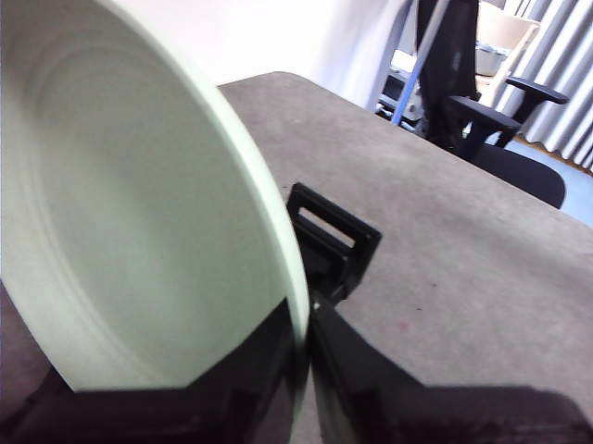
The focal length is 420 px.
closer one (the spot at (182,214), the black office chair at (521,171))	The spot at (182,214).
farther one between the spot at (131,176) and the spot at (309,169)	The spot at (309,169).
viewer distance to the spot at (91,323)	0.20 metres.
